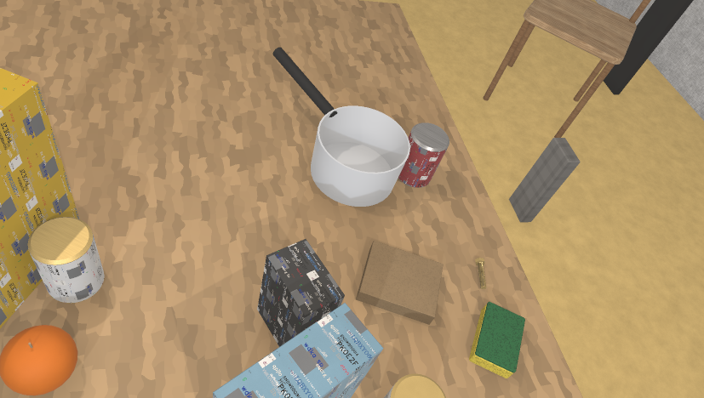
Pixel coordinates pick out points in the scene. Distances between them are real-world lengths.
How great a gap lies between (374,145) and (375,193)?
5.74 inches

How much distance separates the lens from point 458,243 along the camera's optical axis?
94.0 centimetres

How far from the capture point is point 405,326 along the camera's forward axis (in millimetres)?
810

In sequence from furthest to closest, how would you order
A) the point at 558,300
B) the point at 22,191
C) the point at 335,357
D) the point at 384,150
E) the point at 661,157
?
the point at 661,157
the point at 558,300
the point at 384,150
the point at 22,191
the point at 335,357

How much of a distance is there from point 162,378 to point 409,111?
2.435ft

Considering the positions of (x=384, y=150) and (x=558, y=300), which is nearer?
(x=384, y=150)

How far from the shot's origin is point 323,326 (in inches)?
20.67

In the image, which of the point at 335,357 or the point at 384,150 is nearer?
the point at 335,357

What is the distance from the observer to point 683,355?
1.790 meters

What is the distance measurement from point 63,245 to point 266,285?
261 mm

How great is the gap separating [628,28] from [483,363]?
6.739 feet

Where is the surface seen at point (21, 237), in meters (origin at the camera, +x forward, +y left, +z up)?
(0.645, 0.415, -0.049)

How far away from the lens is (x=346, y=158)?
1.007m

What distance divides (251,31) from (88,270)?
723mm

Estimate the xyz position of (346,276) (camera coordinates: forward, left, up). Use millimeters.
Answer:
(843, 8, -128)

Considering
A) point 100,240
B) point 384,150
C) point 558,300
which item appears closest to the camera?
point 100,240

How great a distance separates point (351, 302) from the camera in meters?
0.815

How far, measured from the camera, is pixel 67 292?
69.1 cm

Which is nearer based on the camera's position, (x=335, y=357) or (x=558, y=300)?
(x=335, y=357)

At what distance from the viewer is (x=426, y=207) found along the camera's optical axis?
979 millimetres

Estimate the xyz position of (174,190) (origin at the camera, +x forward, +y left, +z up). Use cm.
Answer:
(87.4, 30.1, 1.4)

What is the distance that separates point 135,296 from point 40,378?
0.170 meters

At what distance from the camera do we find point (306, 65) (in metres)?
1.169
